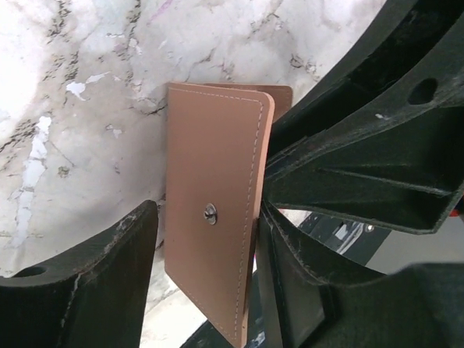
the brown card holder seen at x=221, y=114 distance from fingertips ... 4 cm
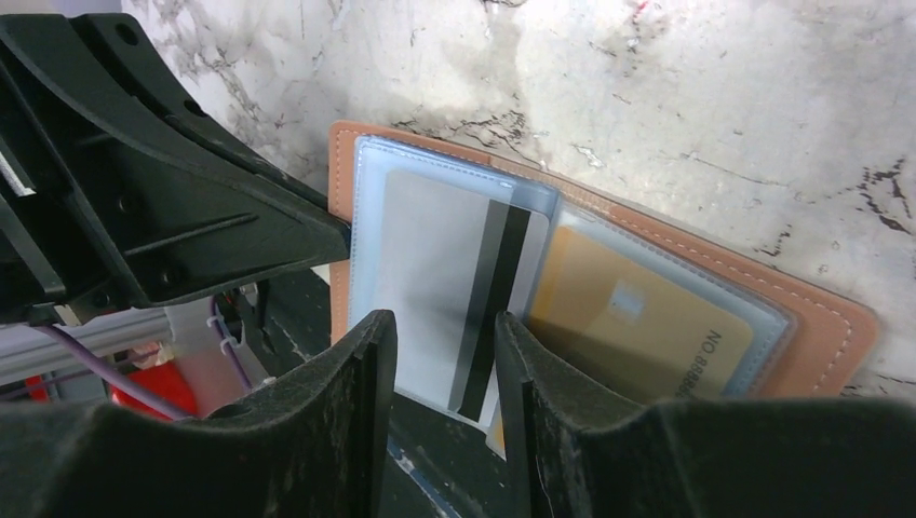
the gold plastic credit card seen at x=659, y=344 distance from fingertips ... 6 cm
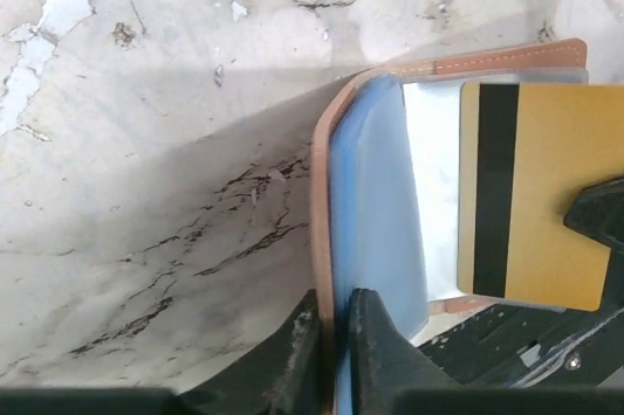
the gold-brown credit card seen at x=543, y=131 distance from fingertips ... 9 cm
